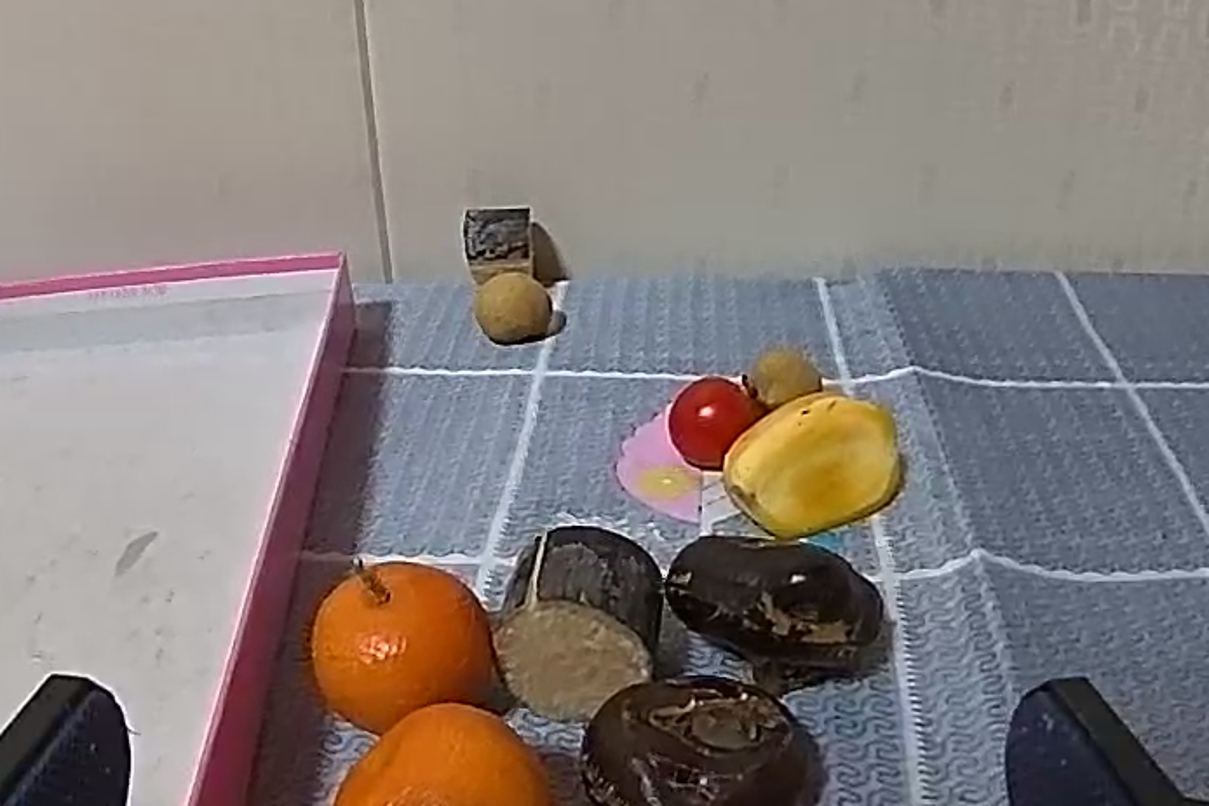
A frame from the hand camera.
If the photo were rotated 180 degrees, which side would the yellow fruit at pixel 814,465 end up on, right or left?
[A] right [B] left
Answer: [B]
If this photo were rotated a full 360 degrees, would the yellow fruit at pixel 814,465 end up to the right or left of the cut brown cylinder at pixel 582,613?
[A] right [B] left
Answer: [A]
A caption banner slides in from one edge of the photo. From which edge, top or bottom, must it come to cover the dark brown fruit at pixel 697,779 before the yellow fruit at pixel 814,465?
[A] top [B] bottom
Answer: [B]
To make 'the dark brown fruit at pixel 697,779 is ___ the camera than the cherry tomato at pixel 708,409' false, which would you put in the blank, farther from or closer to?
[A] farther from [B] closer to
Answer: [A]
